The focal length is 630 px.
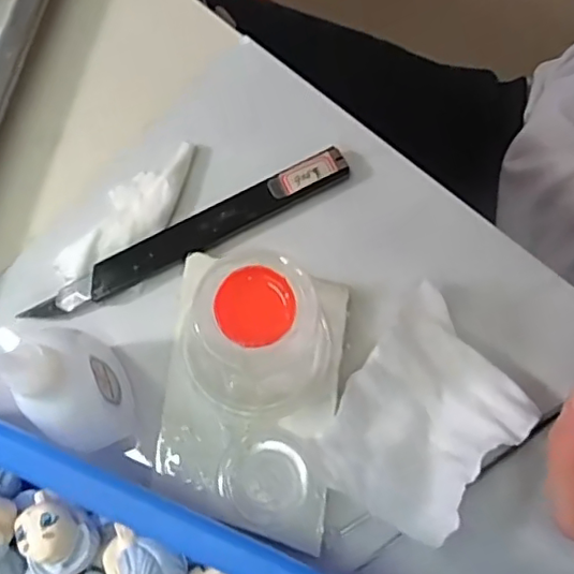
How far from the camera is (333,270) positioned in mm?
273

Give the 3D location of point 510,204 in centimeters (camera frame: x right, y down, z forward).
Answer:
(14.8, -5.4, 43.1)

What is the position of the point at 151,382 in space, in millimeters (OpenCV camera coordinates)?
(-57, 40, 259)

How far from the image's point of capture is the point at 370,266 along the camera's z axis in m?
0.275

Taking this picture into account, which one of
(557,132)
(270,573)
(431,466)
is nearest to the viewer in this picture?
(270,573)

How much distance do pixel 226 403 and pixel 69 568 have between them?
82 mm

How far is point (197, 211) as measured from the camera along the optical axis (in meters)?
0.272

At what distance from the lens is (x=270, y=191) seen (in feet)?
0.902

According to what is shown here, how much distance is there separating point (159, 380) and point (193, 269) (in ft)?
0.159

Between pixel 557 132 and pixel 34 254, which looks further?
pixel 557 132

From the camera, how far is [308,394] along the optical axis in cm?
24.9

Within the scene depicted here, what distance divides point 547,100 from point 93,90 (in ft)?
1.011

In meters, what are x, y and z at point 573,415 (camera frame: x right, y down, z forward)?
(0.089, 0.040, 0.197)

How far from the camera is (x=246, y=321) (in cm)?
19.3

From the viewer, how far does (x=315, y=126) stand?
0.960ft

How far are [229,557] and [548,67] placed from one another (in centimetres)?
44.5

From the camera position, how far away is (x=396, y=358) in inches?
10.02

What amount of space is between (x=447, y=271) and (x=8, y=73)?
0.697 feet

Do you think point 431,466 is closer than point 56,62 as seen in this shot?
Yes

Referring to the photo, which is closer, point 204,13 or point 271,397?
point 271,397

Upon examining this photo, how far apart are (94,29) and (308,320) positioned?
0.176 meters

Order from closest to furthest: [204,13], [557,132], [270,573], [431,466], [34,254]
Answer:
[270,573], [431,466], [34,254], [204,13], [557,132]

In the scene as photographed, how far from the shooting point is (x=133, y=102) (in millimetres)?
294
